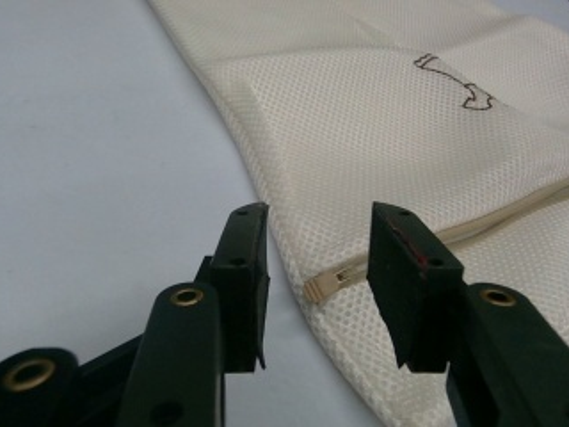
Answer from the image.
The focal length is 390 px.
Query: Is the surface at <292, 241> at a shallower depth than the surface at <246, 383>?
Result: No.
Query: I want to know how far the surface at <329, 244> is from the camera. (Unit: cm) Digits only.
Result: 20.9
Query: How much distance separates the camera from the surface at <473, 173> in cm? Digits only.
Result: 24.6
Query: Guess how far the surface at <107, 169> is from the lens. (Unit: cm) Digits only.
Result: 21.8
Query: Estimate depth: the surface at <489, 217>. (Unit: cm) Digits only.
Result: 22.8
